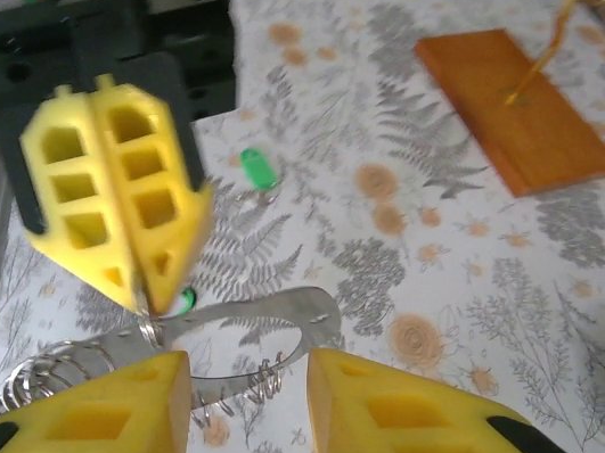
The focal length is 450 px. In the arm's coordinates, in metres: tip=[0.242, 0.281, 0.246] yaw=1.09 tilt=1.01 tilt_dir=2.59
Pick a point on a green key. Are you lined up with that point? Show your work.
Green key: at (261, 174)
Going straight down, the gripper lands at: (207, 449)
Offset right in the picture ~ 0.043 m
Offset up in the picture ~ 0.219 m
Picture right, in the arm's axes = (cos(yaw), sin(yaw)) = (cos(1.09), sin(1.09)) = (0.462, 0.887)
Picture up, in the arm's axes = (-sin(yaw), cos(yaw)) = (-0.887, 0.462)
Move = offset right * picture right + offset up * picture up = 0.043 * (0.462, 0.887) + 0.219 * (-0.887, 0.462) = (-0.174, 0.139) m
Goal = tip + move = (0.242, 0.281) + (-0.174, 0.139) = (0.068, 0.420) m
Length of the move = sqrt((-0.174)**2 + 0.139**2) = 0.223 m
Lined up (within 0.02 m)? 0.223 >= 0.02, so no
